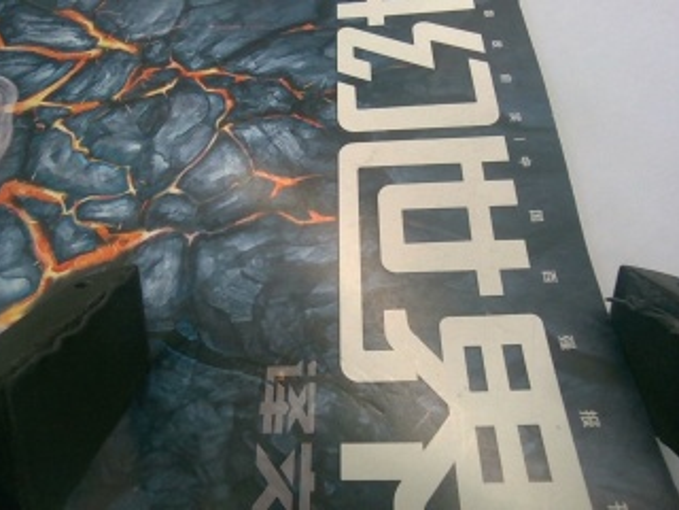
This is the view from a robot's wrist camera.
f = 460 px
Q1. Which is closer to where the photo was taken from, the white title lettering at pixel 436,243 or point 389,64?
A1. the white title lettering at pixel 436,243

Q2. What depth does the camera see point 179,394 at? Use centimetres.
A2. 8.3 cm

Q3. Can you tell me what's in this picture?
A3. A magazine with large pale Chinese characters and artwork of dark cracked rock with glowing orange lines lies on a white surface, with a black gripper jaw at each side.

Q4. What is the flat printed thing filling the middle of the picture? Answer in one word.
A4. Magazine

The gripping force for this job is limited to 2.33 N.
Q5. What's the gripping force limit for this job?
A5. 2.33 N

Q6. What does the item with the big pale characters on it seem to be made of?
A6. It seems to be made of glossy printed paper.

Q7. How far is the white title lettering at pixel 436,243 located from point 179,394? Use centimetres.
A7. 5.6 cm

